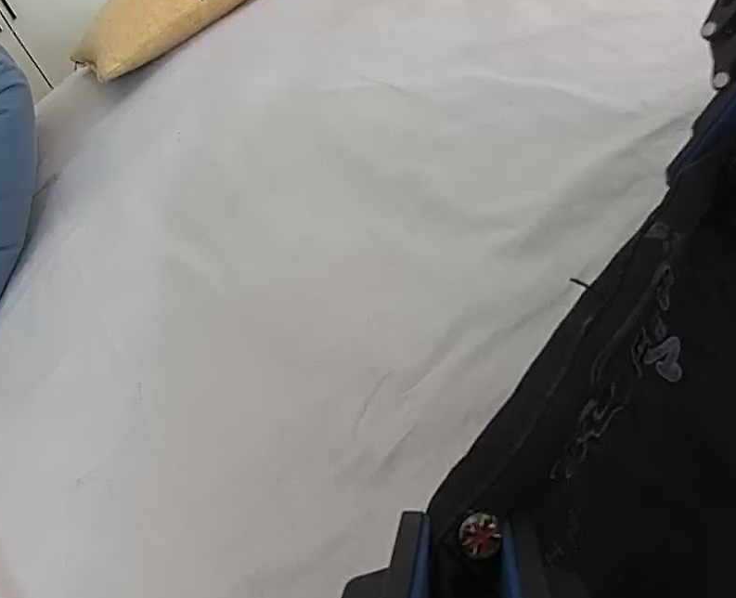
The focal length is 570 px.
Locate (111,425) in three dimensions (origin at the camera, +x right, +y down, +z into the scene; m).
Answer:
(-0.185, 0.083, 0.367)

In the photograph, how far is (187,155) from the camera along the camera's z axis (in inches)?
22.58

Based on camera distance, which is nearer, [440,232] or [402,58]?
[440,232]

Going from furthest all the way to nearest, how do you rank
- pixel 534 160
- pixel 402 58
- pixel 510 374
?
pixel 402 58, pixel 534 160, pixel 510 374

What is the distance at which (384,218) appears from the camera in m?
0.386

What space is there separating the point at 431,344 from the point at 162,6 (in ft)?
2.769

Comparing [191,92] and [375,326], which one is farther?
[191,92]

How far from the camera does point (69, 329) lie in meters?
0.466

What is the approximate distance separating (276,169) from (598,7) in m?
0.367

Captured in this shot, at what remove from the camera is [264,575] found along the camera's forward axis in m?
0.257

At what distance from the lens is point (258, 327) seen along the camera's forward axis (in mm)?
366

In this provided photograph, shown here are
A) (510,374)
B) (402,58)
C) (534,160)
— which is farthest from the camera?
(402,58)

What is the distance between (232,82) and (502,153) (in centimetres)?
42.1

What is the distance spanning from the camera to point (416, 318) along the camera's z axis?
32.2cm

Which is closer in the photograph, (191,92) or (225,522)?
(225,522)

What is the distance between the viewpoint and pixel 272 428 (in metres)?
0.311

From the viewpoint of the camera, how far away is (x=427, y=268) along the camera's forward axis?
0.343 metres

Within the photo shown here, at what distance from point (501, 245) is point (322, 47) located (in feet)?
1.392

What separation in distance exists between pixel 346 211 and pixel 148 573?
0.899 feet

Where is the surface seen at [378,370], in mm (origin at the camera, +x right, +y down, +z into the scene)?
(5, 39, 309)

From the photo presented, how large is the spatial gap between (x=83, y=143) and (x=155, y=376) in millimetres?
581

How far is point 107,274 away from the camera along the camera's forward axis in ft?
1.613

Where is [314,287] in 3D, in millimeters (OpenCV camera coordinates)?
(-35, -8, 369)
